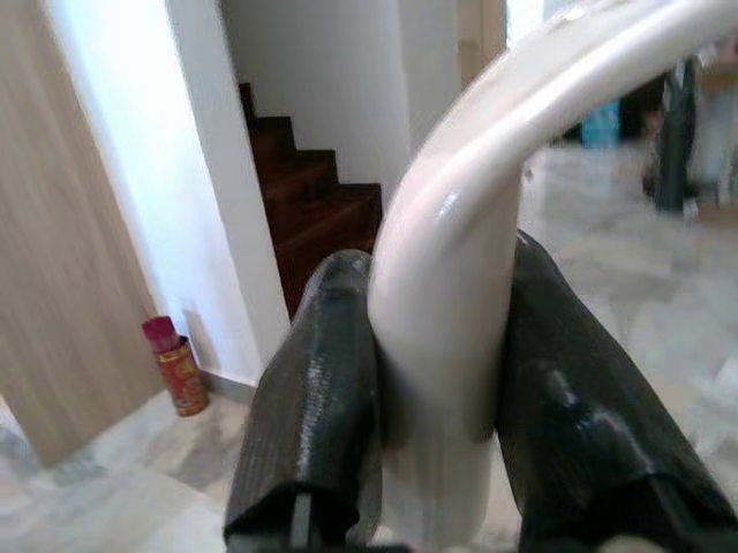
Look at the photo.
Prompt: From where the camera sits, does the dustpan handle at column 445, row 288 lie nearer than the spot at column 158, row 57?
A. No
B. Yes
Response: B. Yes

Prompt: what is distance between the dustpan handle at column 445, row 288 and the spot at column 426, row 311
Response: 0.4 cm

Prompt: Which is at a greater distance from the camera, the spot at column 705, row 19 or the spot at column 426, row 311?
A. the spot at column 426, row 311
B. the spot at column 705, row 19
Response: B. the spot at column 705, row 19

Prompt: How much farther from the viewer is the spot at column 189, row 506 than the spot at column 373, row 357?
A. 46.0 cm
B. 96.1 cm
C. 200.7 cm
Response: B. 96.1 cm

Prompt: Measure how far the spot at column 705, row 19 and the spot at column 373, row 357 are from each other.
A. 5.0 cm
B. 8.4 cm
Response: B. 8.4 cm

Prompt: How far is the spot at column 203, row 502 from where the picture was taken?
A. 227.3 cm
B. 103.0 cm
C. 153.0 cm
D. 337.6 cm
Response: B. 103.0 cm

